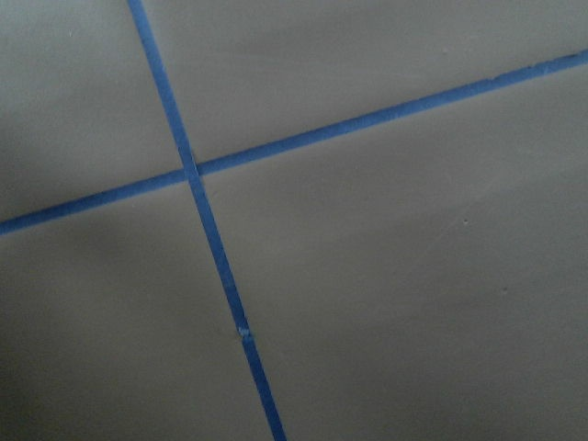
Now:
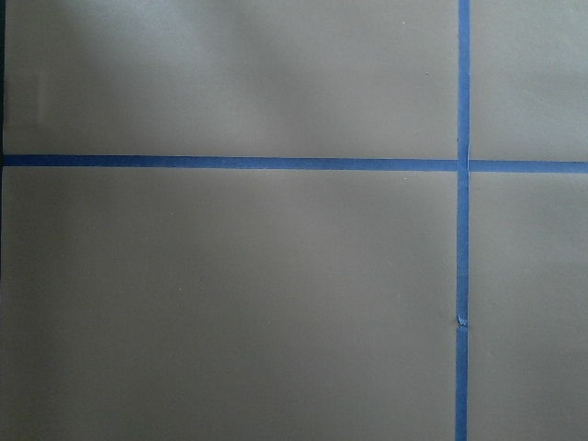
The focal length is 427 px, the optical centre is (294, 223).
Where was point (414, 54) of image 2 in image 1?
[96, 65]
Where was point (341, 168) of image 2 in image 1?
[63, 216]
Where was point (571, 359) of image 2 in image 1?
[366, 334]
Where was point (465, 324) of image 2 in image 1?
[248, 334]
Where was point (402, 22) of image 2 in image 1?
[70, 32]
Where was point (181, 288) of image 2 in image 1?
out of view
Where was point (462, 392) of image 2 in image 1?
[267, 400]
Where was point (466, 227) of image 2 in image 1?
[216, 236]
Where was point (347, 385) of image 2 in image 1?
[152, 428]
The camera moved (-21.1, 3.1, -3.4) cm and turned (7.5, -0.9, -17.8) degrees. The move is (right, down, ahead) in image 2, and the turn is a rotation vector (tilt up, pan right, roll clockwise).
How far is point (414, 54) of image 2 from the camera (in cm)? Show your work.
Same point in image 1: (96, 65)
Lens distortion: small
With the camera's turn undone = (96, 65) rotated by (-7.5, 0.9, 17.8) degrees = (159, 78)
Shift in x = 159 - 414 = -255 px
Pixels from centre = 159 - 294 = -135 px
Depth = (focal length * move right - pixels from centre * move ahead) / shift = (427 * (-21.1) - (-135) * (-3.4)) / (-255) = (-9009.7 - 459) / (-255) = -9468.7 / (-255) = 37.1 cm
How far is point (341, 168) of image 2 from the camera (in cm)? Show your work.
Same point in image 1: (63, 216)
Lens distortion: small
With the camera's turn undone = (63, 216) rotated by (-7.5, 0.9, 17.8) degrees = (77, 202)
Shift in x = 77 - 341 = -264 px
Pixels from centre = 77 - 294 = -217 px
Depth = (focal length * move right - pixels from centre * move ahead) / shift = (427 * (-21.1) - (-217) * (-3.4)) / (-264) = (-9009.7 - 737.8) / (-264) = -9747.5 / (-264) = 36.9 cm
